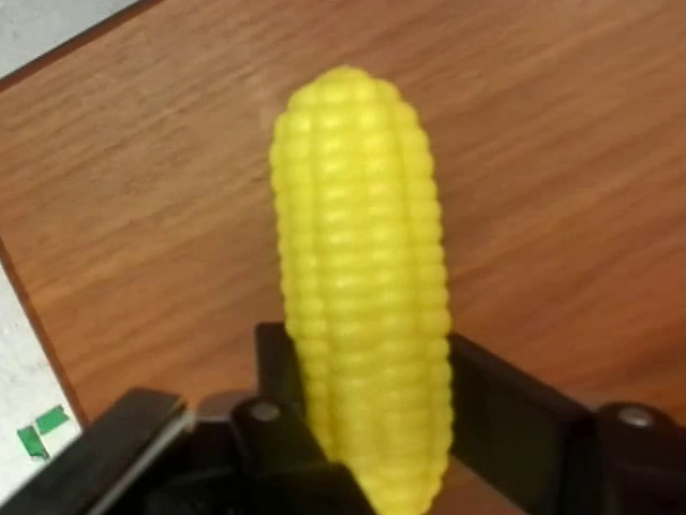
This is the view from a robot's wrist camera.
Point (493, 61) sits 0.212 m from the camera.
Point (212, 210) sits 0.210 m from the camera.
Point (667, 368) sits 0.216 m from the camera.
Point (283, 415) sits 0.126 m from the camera.
